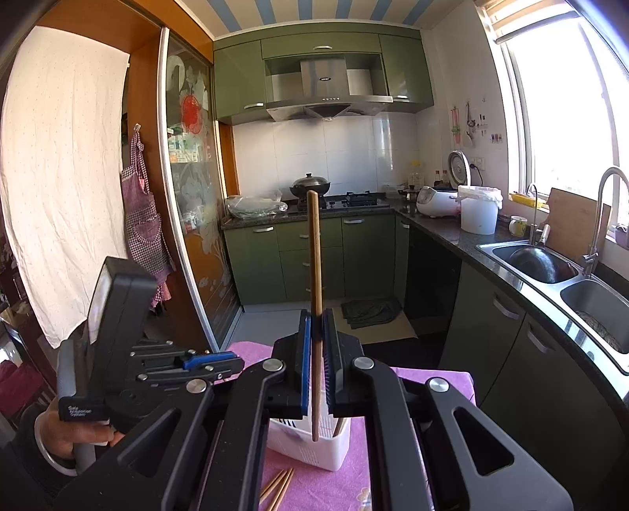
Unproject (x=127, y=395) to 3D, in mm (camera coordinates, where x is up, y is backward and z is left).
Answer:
(-83, -98, 113)

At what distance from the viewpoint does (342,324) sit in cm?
178.0

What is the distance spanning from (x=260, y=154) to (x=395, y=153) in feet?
4.123

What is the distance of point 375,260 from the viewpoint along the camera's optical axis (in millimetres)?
1828

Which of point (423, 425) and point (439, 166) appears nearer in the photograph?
point (423, 425)

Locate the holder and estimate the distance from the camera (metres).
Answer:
[314,448], 0.234 metres

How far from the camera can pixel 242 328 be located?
71.49 inches

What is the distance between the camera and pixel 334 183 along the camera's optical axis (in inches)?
84.05

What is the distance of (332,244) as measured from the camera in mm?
1779

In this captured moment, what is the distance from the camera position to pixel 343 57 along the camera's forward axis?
1443mm

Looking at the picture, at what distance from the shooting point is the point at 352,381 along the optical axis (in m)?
0.076

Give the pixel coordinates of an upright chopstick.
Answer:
(314,252)

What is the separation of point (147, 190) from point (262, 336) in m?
1.269

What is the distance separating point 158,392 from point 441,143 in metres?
2.133

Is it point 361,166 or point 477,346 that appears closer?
point 477,346

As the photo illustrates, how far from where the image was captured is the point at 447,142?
1529mm

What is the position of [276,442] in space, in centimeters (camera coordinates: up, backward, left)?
(-26.7, -27.7, 5.2)

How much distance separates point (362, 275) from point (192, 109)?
1.762 meters

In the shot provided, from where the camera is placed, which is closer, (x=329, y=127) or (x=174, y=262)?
(x=174, y=262)
